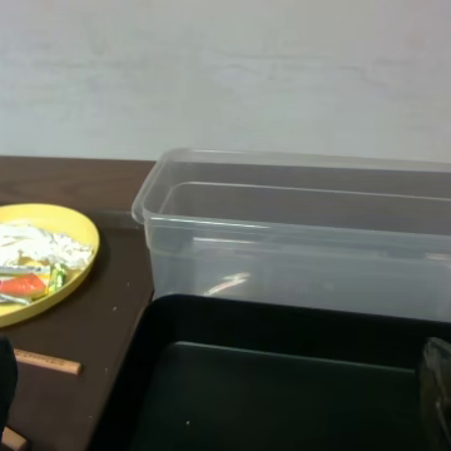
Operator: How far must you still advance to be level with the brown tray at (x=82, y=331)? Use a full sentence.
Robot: To be level with the brown tray at (x=82, y=331), the gripper must still advance 0.185m.
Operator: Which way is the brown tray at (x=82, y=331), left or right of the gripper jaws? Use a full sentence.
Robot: Relative to the end effector, the brown tray at (x=82, y=331) falls on the left.
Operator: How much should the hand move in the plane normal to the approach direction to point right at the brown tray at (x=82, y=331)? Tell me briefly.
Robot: Move 0.103m left and 0.140m down.
